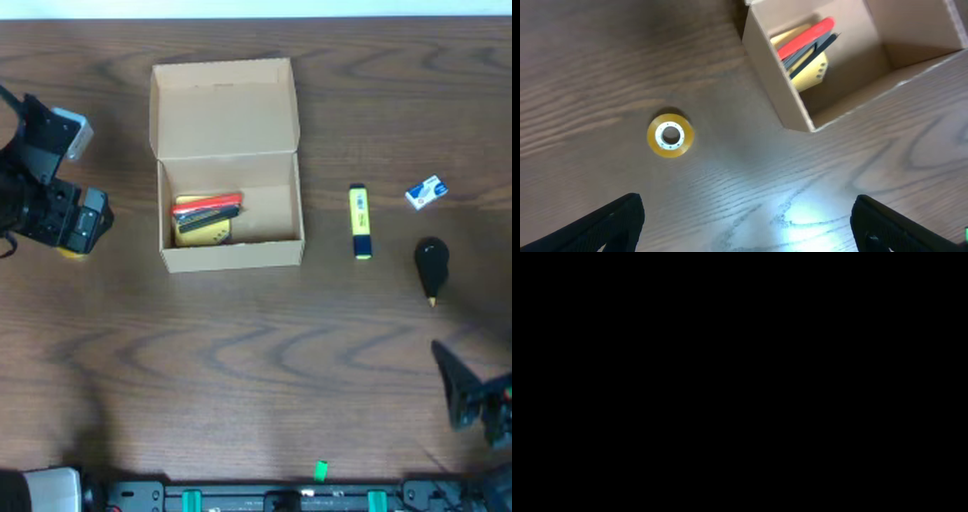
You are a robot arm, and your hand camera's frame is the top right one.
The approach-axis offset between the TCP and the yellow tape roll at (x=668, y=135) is 193 millimeters.
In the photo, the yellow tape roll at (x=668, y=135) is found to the left of the gripper.
